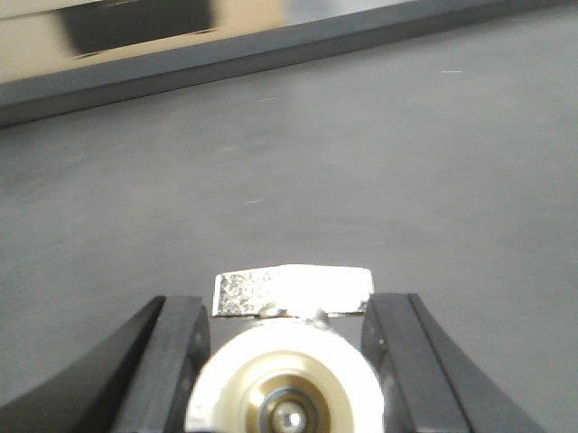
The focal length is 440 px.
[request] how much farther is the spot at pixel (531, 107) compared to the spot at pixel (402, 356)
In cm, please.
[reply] Roughly 58.8 cm.
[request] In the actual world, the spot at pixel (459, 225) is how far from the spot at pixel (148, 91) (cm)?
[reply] Roughly 55.1 cm.
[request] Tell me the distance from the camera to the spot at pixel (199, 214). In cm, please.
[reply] Roughly 60.4 cm.
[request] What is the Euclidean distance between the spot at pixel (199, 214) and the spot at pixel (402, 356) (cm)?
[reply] Roughly 53.0 cm.
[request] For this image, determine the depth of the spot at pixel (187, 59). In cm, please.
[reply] Roughly 74.7 cm.
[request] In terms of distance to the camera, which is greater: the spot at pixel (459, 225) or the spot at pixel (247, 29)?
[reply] The spot at pixel (247, 29).
